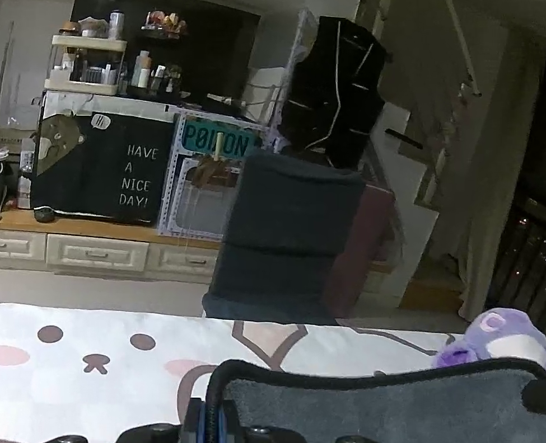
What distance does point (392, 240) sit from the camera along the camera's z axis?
238.7cm

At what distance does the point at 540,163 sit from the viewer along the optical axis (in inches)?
100.41

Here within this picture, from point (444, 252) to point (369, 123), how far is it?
1.524m

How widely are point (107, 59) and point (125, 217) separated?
2.514 feet

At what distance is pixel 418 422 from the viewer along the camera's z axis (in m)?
0.213

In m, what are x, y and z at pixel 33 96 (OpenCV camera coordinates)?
(-1.207, -0.725, 1.883)

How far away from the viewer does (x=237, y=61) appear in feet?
7.124

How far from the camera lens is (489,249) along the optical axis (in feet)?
9.100

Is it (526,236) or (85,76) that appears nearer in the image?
(85,76)

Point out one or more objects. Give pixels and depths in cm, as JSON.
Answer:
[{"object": "grey towel", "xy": [394, 424], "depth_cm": 20.3}, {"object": "patterned table", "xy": [114, 351], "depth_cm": 34.3}]

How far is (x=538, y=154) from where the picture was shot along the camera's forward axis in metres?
2.562

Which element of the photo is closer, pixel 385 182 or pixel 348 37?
pixel 348 37

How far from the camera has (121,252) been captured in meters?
1.855

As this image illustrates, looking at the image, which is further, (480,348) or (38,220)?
(38,220)

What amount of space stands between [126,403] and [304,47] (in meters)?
1.810

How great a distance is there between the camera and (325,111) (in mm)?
1903

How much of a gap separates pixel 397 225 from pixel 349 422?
228.0 cm

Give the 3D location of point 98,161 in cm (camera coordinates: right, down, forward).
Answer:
(-77.0, -29.5, 177.5)
